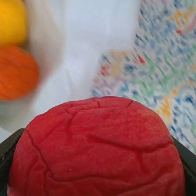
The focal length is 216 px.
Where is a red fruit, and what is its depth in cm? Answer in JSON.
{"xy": [96, 152], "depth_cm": 6.9}
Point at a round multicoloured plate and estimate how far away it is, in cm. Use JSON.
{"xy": [178, 64], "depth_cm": 24.4}
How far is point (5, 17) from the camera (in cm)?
24.9
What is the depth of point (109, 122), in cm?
7.9
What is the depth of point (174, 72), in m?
0.243
